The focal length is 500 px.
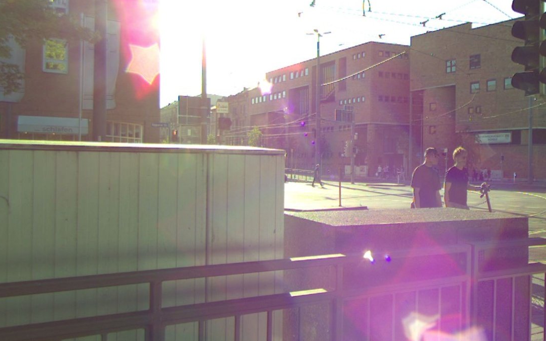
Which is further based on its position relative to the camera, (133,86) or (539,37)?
(133,86)

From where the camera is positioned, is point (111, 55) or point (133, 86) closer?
point (111, 55)

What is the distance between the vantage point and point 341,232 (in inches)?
438

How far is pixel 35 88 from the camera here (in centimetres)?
2612

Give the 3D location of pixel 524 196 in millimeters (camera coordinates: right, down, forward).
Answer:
(12084, 1193, 22776)

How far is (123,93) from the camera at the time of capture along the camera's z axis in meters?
27.6

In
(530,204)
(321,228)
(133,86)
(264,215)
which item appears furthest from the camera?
(133,86)

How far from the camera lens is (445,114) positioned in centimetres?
7096

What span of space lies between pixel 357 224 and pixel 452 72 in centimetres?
6283

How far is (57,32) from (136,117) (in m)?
15.0

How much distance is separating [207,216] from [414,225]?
306 inches

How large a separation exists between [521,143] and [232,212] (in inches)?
2184

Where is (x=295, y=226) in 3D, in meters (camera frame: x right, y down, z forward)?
(0.55, 1.29, 11.83)

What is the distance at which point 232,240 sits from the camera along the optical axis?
9.97 metres

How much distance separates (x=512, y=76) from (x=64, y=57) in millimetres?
25822

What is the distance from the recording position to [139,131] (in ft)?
100

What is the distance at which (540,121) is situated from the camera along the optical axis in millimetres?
58908

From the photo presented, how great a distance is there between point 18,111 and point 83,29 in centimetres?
1418

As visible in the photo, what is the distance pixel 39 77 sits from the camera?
2617cm

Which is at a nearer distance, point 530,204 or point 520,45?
point 520,45

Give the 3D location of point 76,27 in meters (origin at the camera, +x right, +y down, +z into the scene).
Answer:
(-5.00, -3.53, 13.27)

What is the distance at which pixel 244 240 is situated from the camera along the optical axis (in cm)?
1011

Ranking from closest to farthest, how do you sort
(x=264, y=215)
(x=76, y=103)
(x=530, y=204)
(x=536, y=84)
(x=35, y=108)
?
(x=536, y=84) < (x=264, y=215) < (x=530, y=204) < (x=76, y=103) < (x=35, y=108)
